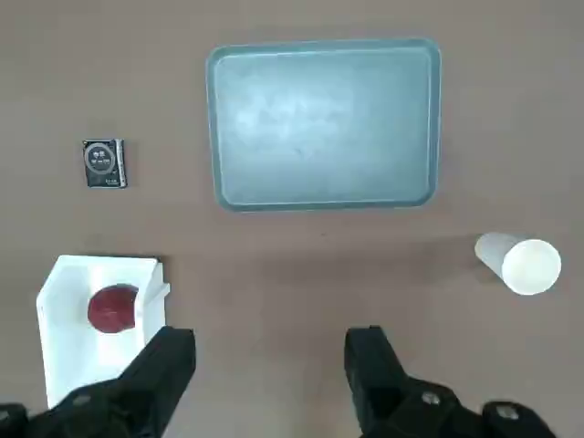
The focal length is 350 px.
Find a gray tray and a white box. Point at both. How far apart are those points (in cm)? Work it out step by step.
Gray tray: pixel (321, 123), depth ≈ 54.5 cm
White box: pixel (82, 356), depth ≈ 59.8 cm
Offset across the image ≈ 55.6 cm
Depth offset = 59.8 - 54.5 = 5.3 cm
Distance = √(offset across the image² + depth offset²) = √(55.6² + 5.3²) = 55.9 cm
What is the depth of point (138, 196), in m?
0.577
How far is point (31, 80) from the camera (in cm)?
54.6
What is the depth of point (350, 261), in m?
0.587
